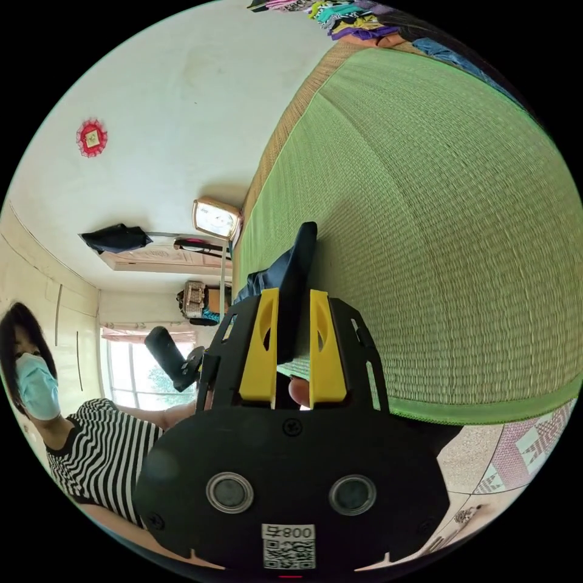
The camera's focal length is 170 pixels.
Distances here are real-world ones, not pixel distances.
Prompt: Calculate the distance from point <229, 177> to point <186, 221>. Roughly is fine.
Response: roughly 566 millimeters

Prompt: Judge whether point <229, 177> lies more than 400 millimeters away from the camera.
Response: yep

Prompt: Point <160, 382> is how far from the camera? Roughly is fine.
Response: roughly 2511 millimeters

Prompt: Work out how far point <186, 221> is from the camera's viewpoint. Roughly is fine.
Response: roughly 1121 millimeters

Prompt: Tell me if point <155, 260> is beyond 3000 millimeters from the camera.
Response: nope

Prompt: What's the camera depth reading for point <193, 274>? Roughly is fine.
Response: roughly 2148 millimeters

